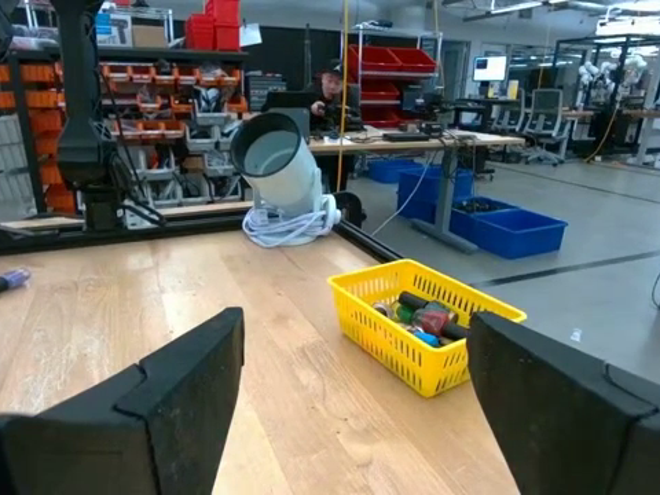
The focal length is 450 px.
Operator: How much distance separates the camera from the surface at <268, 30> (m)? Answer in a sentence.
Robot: The z-distance from the camera to the surface at <268, 30> is 4.449 meters.
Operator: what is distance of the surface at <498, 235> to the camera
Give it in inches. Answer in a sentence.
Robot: The z-distance from the camera to the surface at <498, 235> is 113.4 inches.
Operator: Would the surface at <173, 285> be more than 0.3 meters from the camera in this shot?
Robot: Yep.
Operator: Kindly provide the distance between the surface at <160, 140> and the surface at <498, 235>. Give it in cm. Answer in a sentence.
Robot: The direct distance between the surface at <160, 140> and the surface at <498, 235> works out to 208.6 centimeters.
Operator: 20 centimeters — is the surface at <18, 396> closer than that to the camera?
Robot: Nope.
